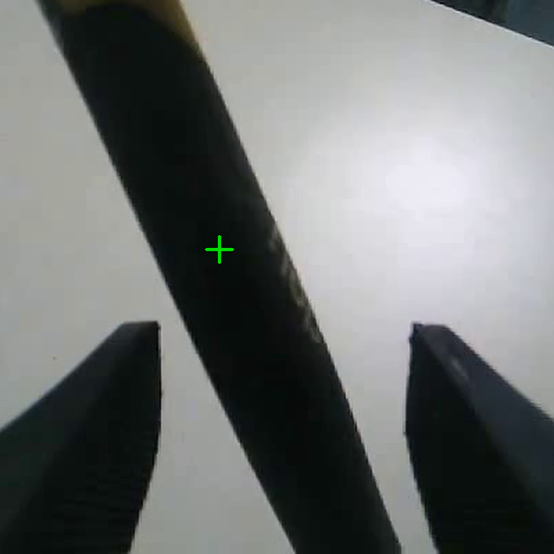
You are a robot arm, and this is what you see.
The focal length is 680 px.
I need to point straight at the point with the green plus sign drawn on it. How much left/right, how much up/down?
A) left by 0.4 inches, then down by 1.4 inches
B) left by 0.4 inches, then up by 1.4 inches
B) left by 0.4 inches, then up by 1.4 inches
